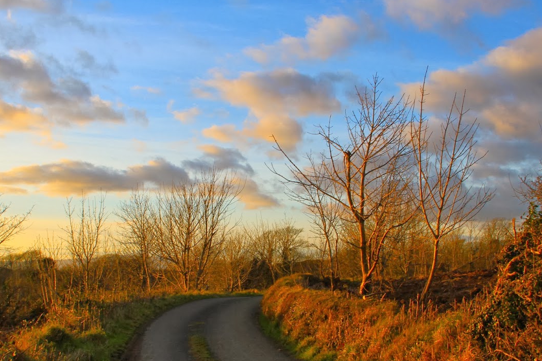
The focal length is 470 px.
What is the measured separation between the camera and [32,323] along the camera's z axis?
16.2 m

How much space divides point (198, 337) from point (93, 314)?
356 centimetres

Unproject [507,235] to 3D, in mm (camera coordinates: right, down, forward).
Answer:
(4843, 1136, 9767)

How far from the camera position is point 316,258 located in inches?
1865

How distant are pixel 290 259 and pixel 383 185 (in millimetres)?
36279

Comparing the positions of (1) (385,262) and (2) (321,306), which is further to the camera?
(1) (385,262)

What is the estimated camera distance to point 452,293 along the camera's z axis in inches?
517

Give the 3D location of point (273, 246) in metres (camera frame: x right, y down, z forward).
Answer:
(0.28, 7.05, 49.88)

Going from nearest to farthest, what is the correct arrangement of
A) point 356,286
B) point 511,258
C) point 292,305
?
point 511,258 < point 292,305 < point 356,286

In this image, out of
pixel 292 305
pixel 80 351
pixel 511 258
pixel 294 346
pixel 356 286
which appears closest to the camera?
pixel 511 258

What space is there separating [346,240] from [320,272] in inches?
605

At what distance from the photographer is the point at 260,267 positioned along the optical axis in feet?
164

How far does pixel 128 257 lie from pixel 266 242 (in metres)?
15.2

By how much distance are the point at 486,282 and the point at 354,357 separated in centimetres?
396

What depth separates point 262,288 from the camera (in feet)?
154

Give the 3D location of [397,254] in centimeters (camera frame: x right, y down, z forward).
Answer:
(751, 443, 2819)

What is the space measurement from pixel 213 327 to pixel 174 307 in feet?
23.5

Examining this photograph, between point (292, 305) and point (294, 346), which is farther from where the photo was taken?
point (292, 305)

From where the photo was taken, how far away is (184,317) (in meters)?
19.9

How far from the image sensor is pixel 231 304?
2601cm

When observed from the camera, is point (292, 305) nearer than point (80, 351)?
No

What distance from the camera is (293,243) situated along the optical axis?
50058 millimetres

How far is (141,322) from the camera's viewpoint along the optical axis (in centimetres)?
1848
